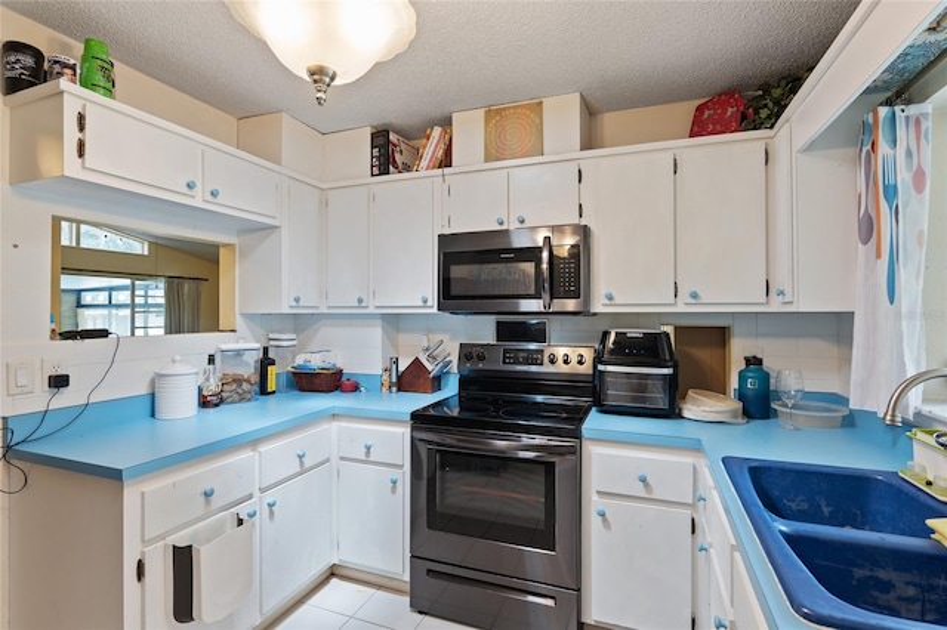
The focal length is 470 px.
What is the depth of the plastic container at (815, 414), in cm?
191.1
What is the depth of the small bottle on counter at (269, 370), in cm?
263.1
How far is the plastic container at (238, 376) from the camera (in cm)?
249.4
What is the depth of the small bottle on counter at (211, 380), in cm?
228.3
